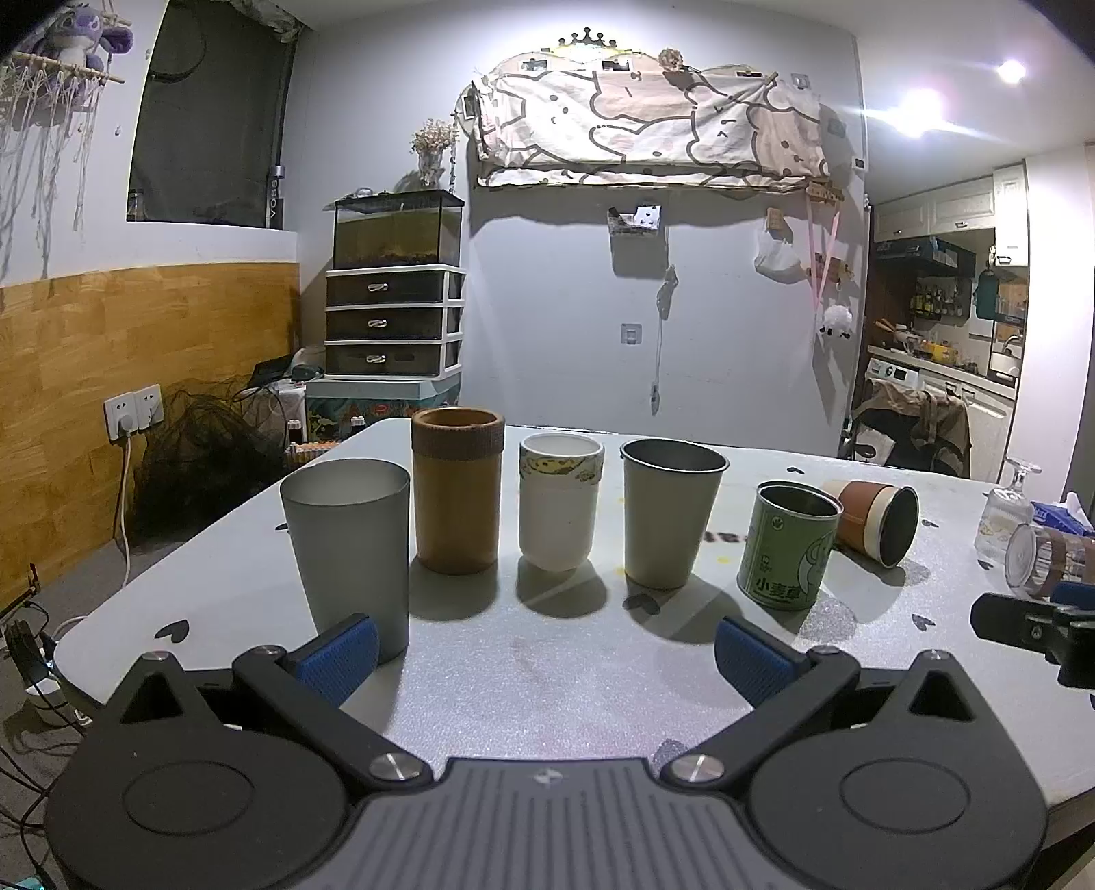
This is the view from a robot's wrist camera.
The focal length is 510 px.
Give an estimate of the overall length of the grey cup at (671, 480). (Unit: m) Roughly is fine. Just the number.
0.12

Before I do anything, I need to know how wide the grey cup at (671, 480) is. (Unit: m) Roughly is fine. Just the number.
0.06

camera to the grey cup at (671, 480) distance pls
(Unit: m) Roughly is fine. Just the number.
0.34

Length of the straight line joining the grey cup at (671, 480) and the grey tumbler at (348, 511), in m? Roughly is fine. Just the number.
0.21

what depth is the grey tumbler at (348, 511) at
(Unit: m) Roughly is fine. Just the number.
0.24

